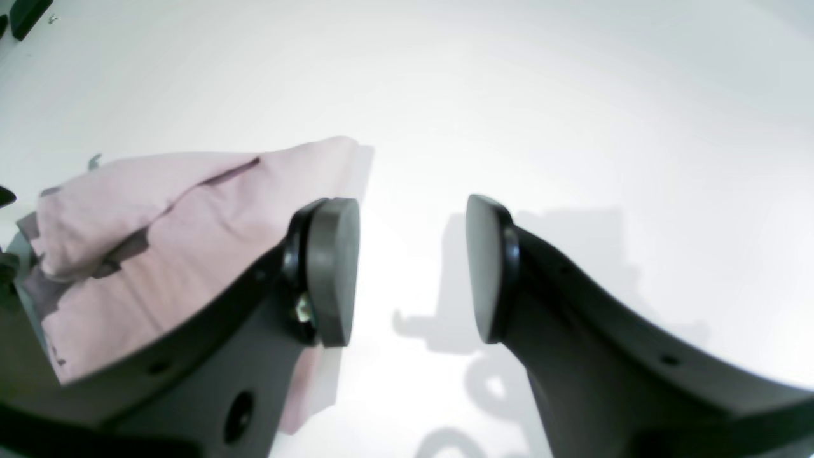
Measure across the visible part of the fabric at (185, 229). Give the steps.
Actual span ≈ 28.1 cm
Edge pixels: (31, 297), (358, 155)
Apparent span = √((358 - 31)² + (297 - 155)²) = 357 px
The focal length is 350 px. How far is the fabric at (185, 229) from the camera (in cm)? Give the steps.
Depth = focal length × actual span / apparent span = 350 × 28.1 / 357 = 27.5 cm
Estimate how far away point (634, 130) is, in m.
0.237
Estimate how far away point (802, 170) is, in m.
0.209
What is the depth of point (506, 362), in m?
0.212
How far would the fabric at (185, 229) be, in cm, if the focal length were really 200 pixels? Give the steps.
Depth = focal length × actual span / apparent span = 200 × 28.1 / 357 = 15.7 cm
